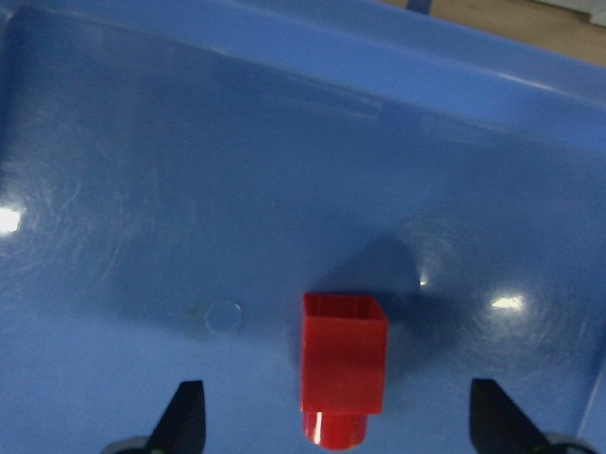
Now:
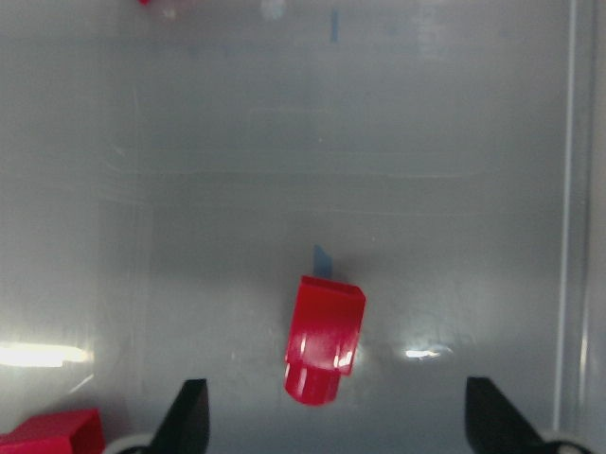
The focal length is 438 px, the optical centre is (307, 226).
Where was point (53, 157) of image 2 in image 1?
out of view
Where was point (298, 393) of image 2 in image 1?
moved
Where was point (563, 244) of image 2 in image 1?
out of view
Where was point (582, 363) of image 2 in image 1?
out of view
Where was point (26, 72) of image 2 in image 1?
out of view
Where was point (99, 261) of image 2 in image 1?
out of view
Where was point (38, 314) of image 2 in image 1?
out of view
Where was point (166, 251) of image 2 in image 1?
out of view
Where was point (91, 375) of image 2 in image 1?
out of view
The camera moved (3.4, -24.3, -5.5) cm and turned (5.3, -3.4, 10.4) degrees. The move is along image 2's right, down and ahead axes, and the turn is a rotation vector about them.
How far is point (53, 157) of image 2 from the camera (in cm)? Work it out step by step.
Same point in image 1: out of view, so can't triangulate
Depth ≈ 23.0 cm
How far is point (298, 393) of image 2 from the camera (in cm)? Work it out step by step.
Same point in image 1: it moved, so can't triangulate
Depth ≈ 20.4 cm
